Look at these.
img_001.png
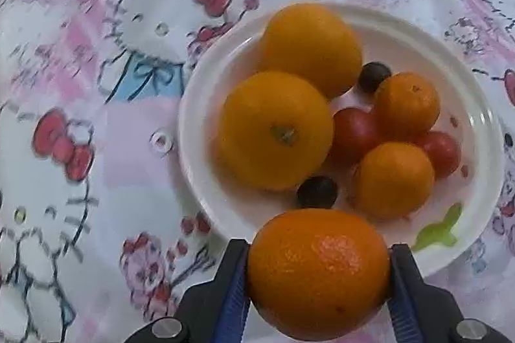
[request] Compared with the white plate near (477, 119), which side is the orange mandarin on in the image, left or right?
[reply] left
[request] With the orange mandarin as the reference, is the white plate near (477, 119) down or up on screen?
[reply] up
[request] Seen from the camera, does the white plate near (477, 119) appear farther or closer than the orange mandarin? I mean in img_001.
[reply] farther
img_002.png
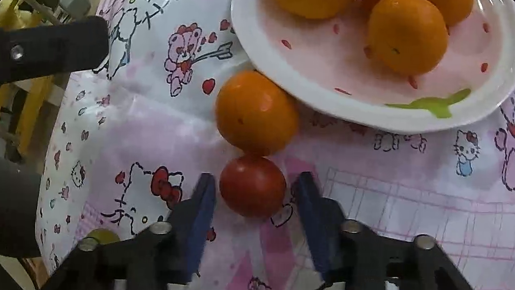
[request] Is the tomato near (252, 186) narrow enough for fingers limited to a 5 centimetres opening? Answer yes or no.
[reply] Yes.
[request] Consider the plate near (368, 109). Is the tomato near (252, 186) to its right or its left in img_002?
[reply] left
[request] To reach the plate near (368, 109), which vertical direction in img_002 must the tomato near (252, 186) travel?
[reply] up
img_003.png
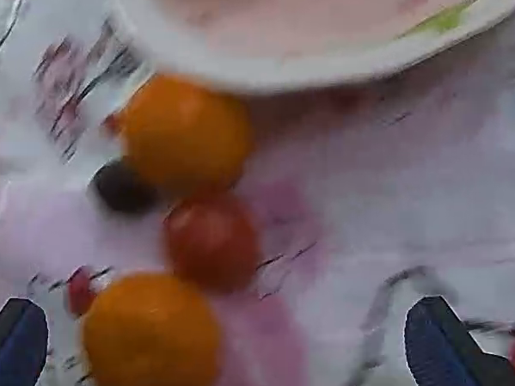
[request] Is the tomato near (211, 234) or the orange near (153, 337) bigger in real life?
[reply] orange
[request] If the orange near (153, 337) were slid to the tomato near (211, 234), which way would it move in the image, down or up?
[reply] up
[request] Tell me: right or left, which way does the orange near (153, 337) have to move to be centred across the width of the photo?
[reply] right
